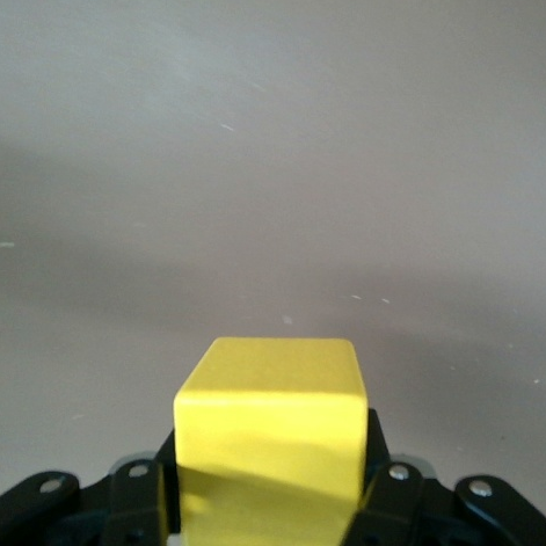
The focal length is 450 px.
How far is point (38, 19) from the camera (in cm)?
29.9
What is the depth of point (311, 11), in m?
0.289
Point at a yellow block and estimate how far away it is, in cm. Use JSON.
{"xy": [270, 412], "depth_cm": 12.2}
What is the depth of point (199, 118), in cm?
30.8
